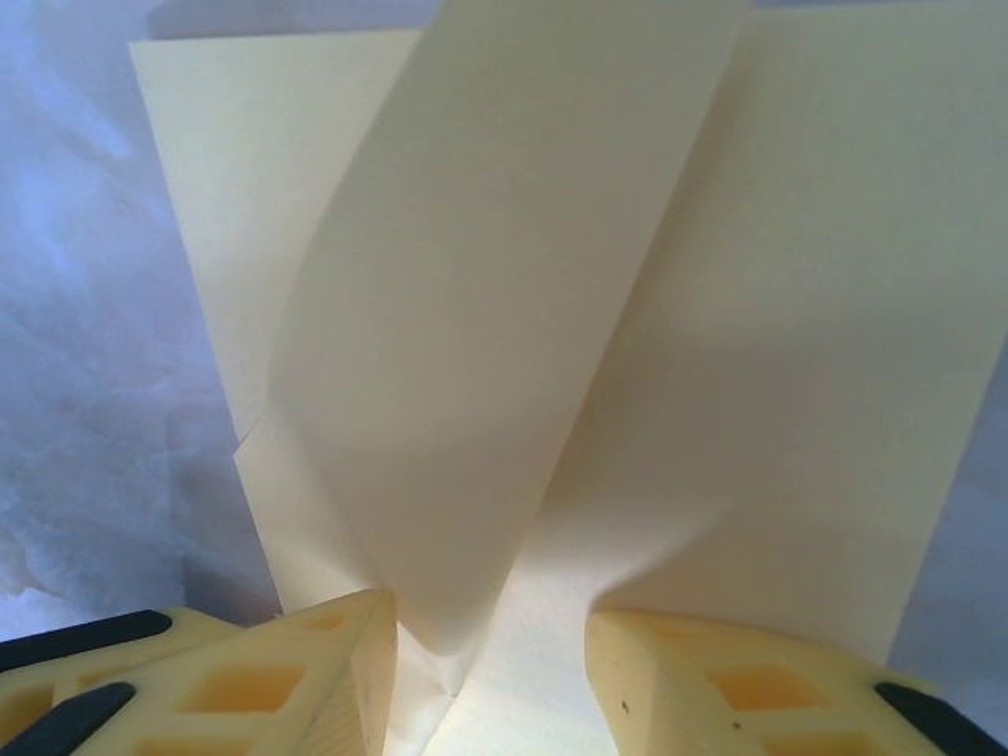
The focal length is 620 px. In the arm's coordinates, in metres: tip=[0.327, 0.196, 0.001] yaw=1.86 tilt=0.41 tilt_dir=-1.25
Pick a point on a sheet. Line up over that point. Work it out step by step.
Sheet: pixel (788, 315)
Going straight down, the gripper lands at: (508, 618)
Offset right in the picture ≈ 0.029 m
Offset up in the picture ≈ 0.053 m
Picture right, in the arm's axes = (cos(yaw), sin(yaw)) = (cos(1.86), sin(1.86)) = (-0.285, 0.958)
Picture up, in the arm's axes = (-sin(yaw), cos(yaw)) = (-0.958, -0.285)
Move = offset right × picture right + offset up × picture up = 0.029 × (-0.285, 0.958) + 0.053 × (-0.958, -0.285) = (-0.059, 0.013) m
Goal = tip + move = (0.327, 0.196) + (-0.059, 0.013) = (0.268, 0.209) m
Distance to move = √((-0.059)² + 0.013²) = 0.060 m
Lined up already (within 0.02 m)? 0.060 ≥ 0.02, so no
